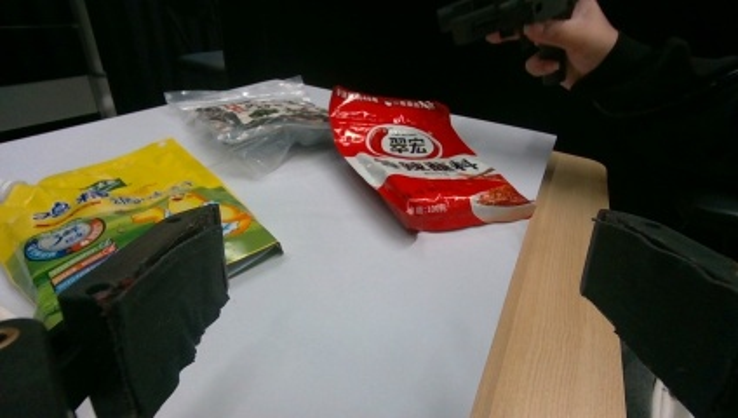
### Which object has the greater depth, the surface at (174,80) or the surface at (207,159)?
When the surface at (174,80) and the surface at (207,159) are compared by camera distance, the farther is the surface at (174,80).

### Is it the surface at (357,260) or the surface at (582,51) that's farther from the camera?
Of the surface at (357,260) and the surface at (582,51), the one farther from the camera is the surface at (582,51).

### What distance is the surface at (516,235) from the camera at?
The camera sees the surface at (516,235) at a depth of 31.0cm.

### Please report the distance between the lens and the surface at (441,368).
The camera depth at the surface at (441,368) is 19.4cm.

### How far is the surface at (507,246) from me, looking through this camera?
Relative to the camera, the surface at (507,246) sits at a depth of 29.5cm.

### In the actual world, the surface at (207,159) is how far from the surface at (357,260)?
In the real scene, the surface at (207,159) and the surface at (357,260) are separated by 21.7cm, point to point.

### Estimate how far the surface at (441,368) lies from the surface at (582,51) in the physical scene.
The surface at (441,368) lies at a distance from the surface at (582,51) of about 33.7cm.

### Measure how far the surface at (174,80) and the surface at (516,235) are from each other.
As the crow flies, the surface at (174,80) to the surface at (516,235) is 258.0cm.

